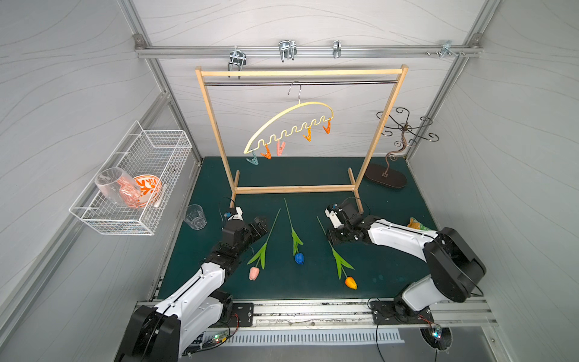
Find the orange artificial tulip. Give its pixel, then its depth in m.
(350, 282), 0.796 m
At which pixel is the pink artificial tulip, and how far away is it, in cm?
(254, 272), 81.7 cm
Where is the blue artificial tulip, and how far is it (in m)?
(299, 258), 0.853 m
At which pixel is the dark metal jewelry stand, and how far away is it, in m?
(378, 173), 1.145 m
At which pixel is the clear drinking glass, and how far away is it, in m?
(194, 217), 0.981 m
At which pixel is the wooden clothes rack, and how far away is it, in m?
(236, 188), 1.061 m
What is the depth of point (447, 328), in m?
0.73
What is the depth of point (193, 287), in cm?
50.9
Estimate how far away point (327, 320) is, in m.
0.74
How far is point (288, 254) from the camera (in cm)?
88.4
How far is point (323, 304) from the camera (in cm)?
78.4
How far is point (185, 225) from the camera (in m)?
0.94
